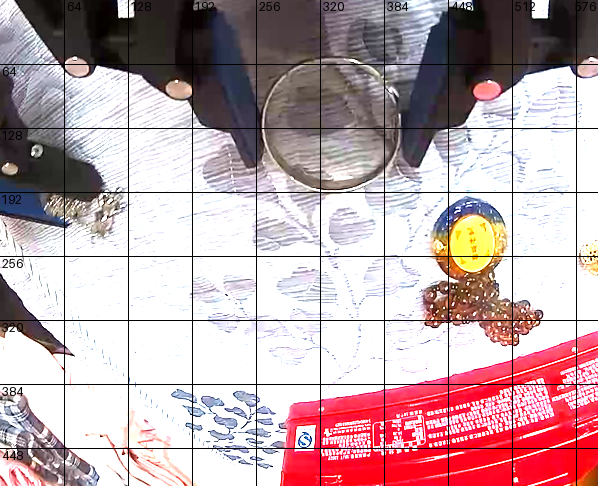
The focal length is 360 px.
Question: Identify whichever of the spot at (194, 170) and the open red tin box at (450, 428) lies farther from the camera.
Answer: the open red tin box at (450, 428)

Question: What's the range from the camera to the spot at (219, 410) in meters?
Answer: 0.278 metres

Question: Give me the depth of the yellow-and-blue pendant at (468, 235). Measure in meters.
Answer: 0.136 metres

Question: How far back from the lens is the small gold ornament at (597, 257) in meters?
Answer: 0.134 metres

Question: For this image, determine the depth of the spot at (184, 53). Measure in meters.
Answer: 0.069 metres

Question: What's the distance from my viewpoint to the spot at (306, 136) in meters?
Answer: 0.126 metres

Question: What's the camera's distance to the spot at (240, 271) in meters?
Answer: 0.172 metres

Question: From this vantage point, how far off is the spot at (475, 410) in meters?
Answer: 0.184 metres

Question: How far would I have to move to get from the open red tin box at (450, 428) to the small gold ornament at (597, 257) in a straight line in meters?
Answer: 0.130 metres

